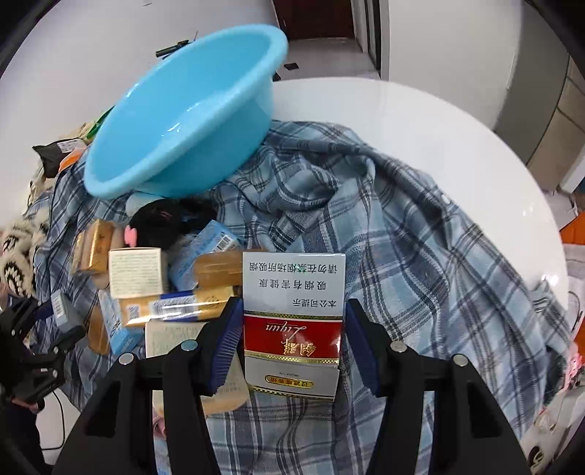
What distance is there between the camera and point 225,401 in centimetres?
9.9

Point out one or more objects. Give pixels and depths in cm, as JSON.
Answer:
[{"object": "red-and-white pack", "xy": [293, 322], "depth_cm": 11.1}]

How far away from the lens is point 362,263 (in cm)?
15.4

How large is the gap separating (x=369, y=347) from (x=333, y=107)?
347 millimetres

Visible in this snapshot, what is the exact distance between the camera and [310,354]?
108 millimetres

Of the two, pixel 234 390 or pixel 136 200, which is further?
pixel 136 200

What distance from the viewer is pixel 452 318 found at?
0.144m

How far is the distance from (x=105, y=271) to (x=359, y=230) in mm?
236

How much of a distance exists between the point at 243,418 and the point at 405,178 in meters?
0.252

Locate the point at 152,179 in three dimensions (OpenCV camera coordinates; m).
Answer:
(-0.132, -0.062, 0.178)

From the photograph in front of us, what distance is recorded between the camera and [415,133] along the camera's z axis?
255 mm

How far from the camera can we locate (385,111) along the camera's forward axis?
0.933 feet

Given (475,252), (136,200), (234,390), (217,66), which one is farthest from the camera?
(217,66)

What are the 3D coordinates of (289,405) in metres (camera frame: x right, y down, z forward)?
(-0.002, 0.129, 0.148)

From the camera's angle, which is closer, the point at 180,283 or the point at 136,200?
the point at 180,283

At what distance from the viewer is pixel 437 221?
0.539ft

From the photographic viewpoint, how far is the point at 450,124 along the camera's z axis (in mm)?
255

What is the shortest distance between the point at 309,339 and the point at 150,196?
0.245 metres
